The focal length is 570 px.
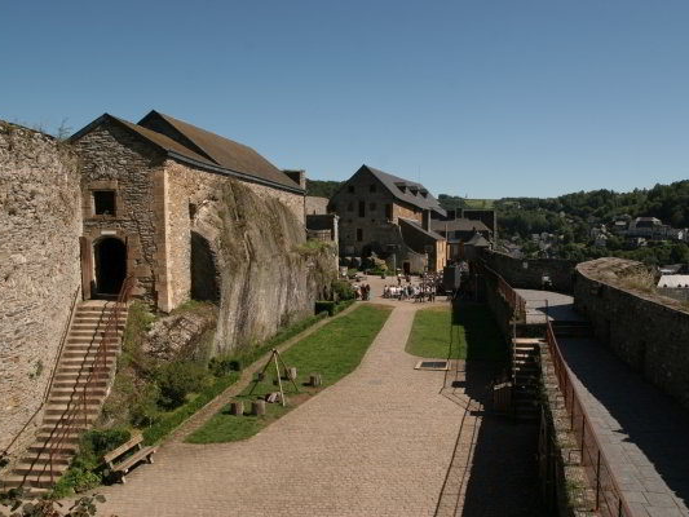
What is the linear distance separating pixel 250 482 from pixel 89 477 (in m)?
3.61

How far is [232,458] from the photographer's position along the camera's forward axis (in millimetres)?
14268

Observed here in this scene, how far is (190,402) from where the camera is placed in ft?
55.8

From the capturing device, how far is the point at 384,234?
2211 inches

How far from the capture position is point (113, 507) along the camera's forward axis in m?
11.8

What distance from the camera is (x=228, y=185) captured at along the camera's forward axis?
23.8 m

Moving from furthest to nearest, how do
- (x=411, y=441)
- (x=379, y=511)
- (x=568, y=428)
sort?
(x=411, y=441) > (x=379, y=511) > (x=568, y=428)

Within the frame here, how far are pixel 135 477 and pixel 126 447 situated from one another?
2.41 feet

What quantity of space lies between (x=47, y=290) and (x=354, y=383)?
34.3 feet

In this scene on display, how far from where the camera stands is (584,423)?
8.25m

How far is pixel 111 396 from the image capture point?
15.6 m

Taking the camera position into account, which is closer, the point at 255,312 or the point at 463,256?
the point at 255,312

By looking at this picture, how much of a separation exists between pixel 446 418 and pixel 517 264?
629 inches

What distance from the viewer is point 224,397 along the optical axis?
740 inches

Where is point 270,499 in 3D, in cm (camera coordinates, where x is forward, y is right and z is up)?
(1212, -156, -511)

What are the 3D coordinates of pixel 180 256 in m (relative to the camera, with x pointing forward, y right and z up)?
(19.58, -5.60, 0.07)

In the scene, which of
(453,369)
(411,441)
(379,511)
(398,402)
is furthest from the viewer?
(453,369)

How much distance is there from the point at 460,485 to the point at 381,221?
44935 mm

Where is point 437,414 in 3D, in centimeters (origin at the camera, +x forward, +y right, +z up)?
(1695, 278, -464)

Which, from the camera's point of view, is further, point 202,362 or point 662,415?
point 202,362

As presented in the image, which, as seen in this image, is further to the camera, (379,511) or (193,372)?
(193,372)

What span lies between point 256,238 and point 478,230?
168 ft

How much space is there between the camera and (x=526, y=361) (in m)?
17.7
